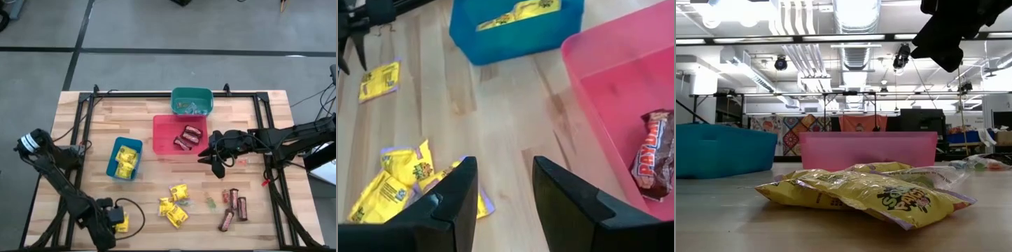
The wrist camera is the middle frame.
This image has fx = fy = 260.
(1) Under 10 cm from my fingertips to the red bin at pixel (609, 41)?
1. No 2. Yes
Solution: 1
